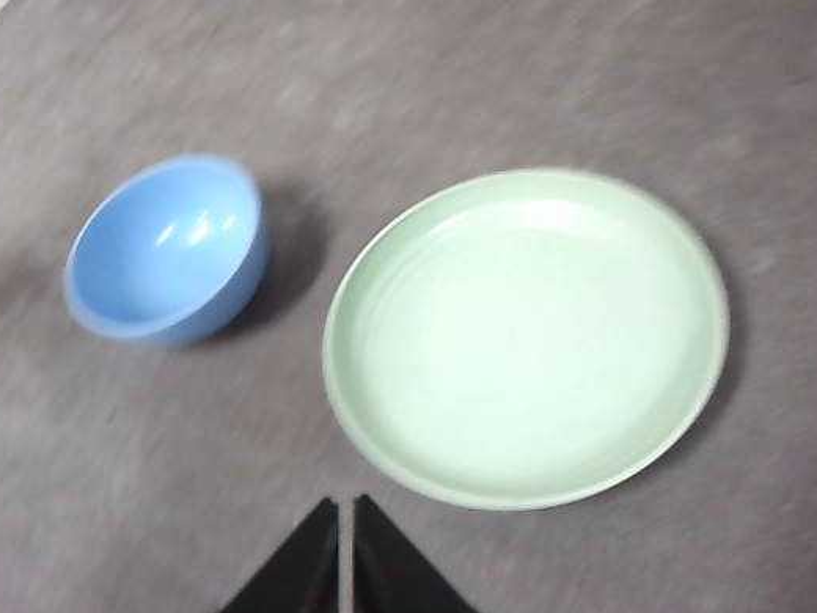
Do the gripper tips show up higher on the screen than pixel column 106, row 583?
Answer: Yes
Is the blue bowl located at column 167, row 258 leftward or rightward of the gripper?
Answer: Left
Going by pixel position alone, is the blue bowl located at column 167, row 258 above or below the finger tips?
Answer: Above
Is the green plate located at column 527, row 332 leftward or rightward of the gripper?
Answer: Right
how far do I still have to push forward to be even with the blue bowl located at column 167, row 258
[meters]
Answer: 0.385 meters
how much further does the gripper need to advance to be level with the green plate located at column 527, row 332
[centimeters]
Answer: 25.7 centimeters
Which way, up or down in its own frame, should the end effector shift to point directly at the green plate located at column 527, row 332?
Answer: Down
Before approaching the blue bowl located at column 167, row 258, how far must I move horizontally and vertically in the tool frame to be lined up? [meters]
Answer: Left by 0.124 meters / down by 0.049 meters
